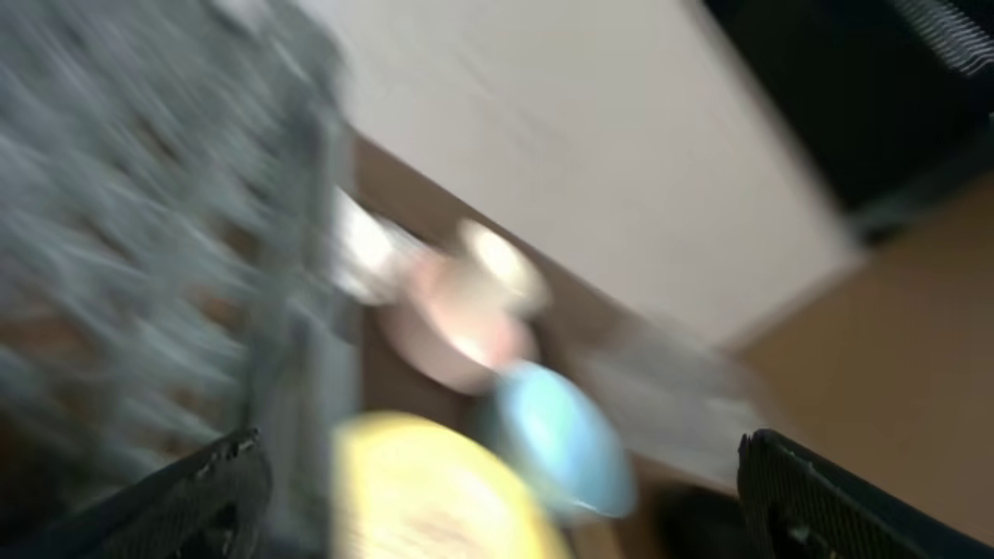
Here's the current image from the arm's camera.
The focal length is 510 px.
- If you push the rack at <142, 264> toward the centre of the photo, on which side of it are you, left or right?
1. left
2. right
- 1. left
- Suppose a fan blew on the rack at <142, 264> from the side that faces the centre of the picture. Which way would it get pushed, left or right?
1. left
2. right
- 1. left
